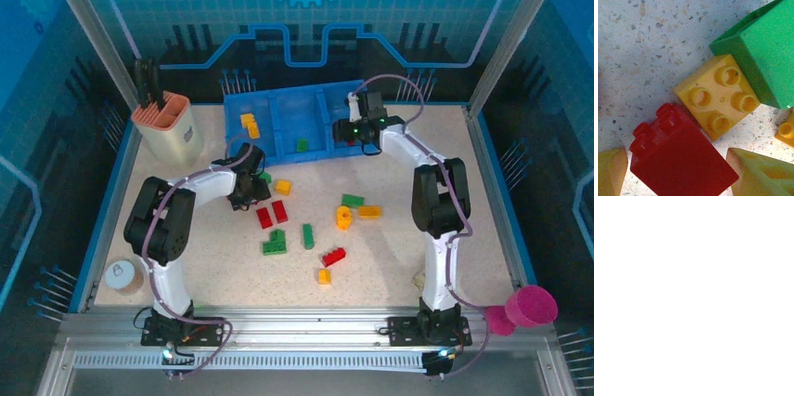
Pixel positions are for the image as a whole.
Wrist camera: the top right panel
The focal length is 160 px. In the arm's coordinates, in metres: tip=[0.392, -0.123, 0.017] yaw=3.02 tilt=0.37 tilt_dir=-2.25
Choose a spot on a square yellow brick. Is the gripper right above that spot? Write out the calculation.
Square yellow brick: at (718, 96)
Spot straight below the gripper: (675, 156)
Offset right in the image ~ 0.018 m
Offset up in the image ~ 0.037 m
Image right, in the arm's axes = (cos(yaw), sin(yaw)) = (cos(3.02), sin(3.02)) = (-0.993, 0.121)
Image up, in the arm's axes = (-sin(yaw), cos(yaw)) = (-0.121, -0.993)
Move = offset right * image right + offset up * image up = 0.018 * (-0.993, 0.121) + 0.037 * (-0.121, -0.993) = (-0.022, -0.035) m
Goal = tip + move = (0.392, -0.123) + (-0.022, -0.035) = (0.370, -0.158) m
Length of the move = sqrt((-0.022)**2 + (-0.035)**2) = 0.041 m
Lined up (within 0.02 m)? 0.041 >= 0.02, so no
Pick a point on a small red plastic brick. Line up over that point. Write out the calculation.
Small red plastic brick: at (681, 153)
Spot straight below the gripper: (675, 156)
Offset right in the image ~ -0.002 m
Offset up in the image ~ 0.015 m
Image right, in the arm's axes = (cos(yaw), sin(yaw)) = (cos(3.02), sin(3.02)) = (-0.993, 0.121)
Image up, in the arm's axes = (-sin(yaw), cos(yaw)) = (-0.121, -0.993)
Move = offset right * image right + offset up * image up = -0.002 * (-0.993, 0.121) + 0.015 * (-0.121, -0.993) = (0.000, -0.015) m
Goal = tip + move = (0.392, -0.123) + (0.000, -0.015) = (0.392, -0.138) m
Length of the move = sqrt(0.000**2 + (-0.015)**2) = 0.015 m
Lined up to begin with (within 0.02 m)? 0.015 < 0.02, so yes
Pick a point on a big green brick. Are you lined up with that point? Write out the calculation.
Big green brick: at (765, 49)
Spot straight below the gripper: (675, 156)
Offset right in the image ~ 0.030 m
Offset up in the image ~ 0.057 m
Image right, in the arm's axes = (cos(yaw), sin(yaw)) = (cos(3.02), sin(3.02)) = (-0.993, 0.121)
Image up, in the arm's axes = (-sin(yaw), cos(yaw)) = (-0.121, -0.993)
Move = offset right * image right + offset up * image up = 0.030 * (-0.993, 0.121) + 0.057 * (-0.121, -0.993) = (-0.037, -0.053) m
Goal = tip + move = (0.392, -0.123) + (-0.037, -0.053) = (0.355, -0.176) m
Length of the move = sqrt((-0.037)**2 + (-0.053)**2) = 0.065 m
Lined up (within 0.02 m)? 0.065 >= 0.02, so no
